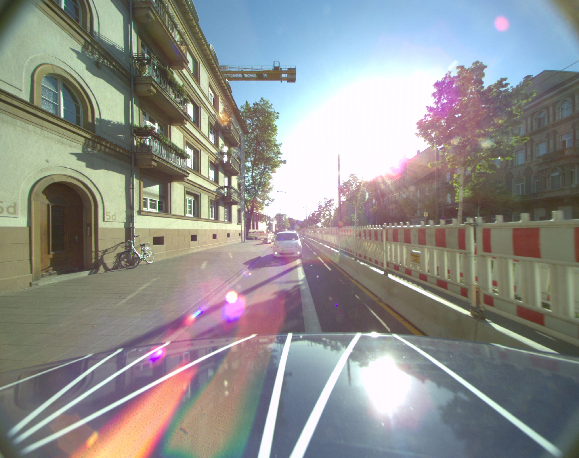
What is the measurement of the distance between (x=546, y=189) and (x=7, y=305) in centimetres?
3927

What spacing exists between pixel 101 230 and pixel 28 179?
2362 millimetres

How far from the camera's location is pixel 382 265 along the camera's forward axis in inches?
176

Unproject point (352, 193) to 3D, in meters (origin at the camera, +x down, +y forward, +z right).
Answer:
(-3.04, 16.36, 5.00)

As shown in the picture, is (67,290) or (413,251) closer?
(413,251)

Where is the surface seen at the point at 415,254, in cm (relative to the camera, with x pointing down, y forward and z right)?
(37, 323, 198)

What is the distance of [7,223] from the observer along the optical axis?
483 centimetres

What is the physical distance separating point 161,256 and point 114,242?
2770mm

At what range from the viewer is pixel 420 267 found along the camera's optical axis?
3.09m

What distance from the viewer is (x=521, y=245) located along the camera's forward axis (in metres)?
13.5

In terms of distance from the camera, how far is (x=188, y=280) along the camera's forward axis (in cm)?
672

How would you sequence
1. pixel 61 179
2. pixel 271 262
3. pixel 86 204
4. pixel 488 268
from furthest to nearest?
pixel 271 262, pixel 86 204, pixel 61 179, pixel 488 268

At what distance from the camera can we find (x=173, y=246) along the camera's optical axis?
11313mm

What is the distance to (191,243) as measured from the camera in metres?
13.6

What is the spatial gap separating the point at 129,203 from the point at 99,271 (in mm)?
2819

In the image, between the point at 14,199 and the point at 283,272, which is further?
the point at 283,272

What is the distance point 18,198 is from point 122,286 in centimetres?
317

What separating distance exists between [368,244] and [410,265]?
1967 mm

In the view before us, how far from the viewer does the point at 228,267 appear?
912 cm

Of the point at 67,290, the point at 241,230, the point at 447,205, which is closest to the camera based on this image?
the point at 67,290

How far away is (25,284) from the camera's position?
5.13m

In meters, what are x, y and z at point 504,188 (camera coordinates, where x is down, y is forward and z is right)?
(-5.89, 27.93, 29.38)

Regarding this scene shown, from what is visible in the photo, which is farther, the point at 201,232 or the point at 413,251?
the point at 201,232
